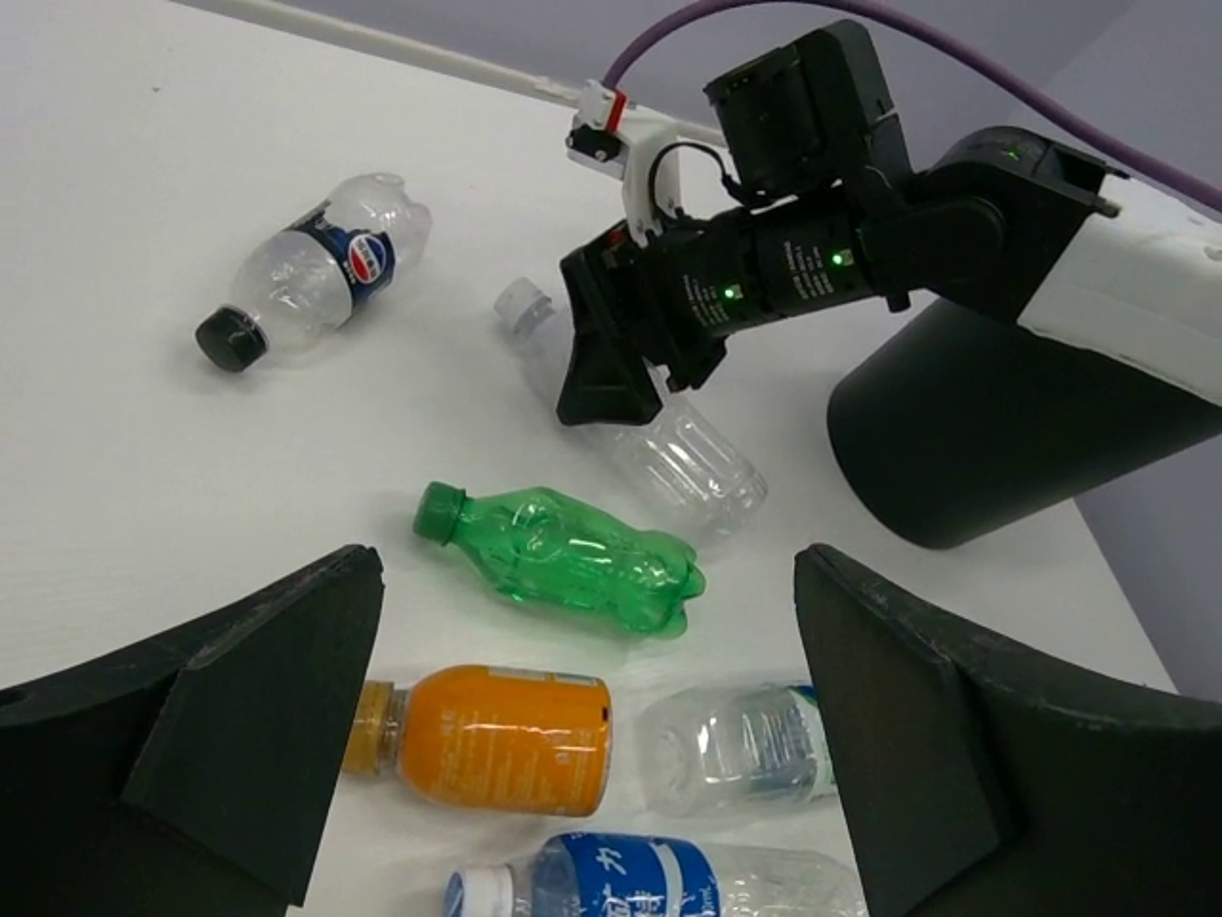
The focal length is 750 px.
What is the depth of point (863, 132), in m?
0.310
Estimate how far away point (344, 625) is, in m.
0.127
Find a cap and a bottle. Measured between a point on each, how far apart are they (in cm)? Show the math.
Cap: at (231, 339), depth ≈ 37.1 cm
Bottle: at (319, 268), depth ≈ 39.9 cm
Difference across the image ≈ 5.4 cm
Depth difference = 39.9 − 37.1 = 2.8 cm
Total distance = √(difference across the image² + depth difference²) = √(5.4² + 2.8²) = 6.1 cm
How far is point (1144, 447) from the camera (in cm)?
47.2
